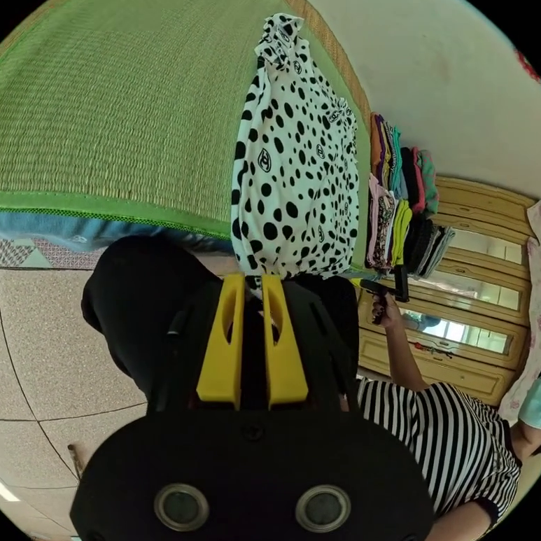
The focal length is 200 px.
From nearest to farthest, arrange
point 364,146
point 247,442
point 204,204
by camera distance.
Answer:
point 247,442 < point 204,204 < point 364,146

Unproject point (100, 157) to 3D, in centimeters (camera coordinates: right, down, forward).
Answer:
(-15.7, -11.2, 12.4)

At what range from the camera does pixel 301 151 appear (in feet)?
1.225

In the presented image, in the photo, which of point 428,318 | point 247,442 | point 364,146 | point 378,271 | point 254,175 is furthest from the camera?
point 428,318

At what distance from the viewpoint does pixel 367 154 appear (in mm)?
881

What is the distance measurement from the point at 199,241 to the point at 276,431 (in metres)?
0.261

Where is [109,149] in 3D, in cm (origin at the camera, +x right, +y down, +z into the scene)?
(-15.2, -12.2, 12.8)

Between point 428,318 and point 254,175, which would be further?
point 428,318

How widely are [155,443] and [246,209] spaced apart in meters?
0.272

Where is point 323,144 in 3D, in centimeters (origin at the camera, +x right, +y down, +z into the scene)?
(14.3, -32.8, 44.8)

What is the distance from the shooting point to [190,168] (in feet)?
0.662

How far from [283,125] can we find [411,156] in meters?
1.463

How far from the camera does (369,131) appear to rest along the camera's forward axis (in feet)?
3.034

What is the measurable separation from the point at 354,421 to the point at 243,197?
0.270 m

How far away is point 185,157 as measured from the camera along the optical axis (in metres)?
0.195

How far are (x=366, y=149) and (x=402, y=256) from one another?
589 mm

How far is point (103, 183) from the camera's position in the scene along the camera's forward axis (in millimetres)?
133

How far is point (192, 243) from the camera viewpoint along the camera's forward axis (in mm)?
265

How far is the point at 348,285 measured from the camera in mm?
713

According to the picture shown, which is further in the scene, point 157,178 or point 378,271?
point 378,271

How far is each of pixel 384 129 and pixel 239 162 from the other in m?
1.223

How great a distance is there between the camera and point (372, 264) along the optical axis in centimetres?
98.4

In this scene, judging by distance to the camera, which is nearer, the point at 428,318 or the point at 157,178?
the point at 157,178
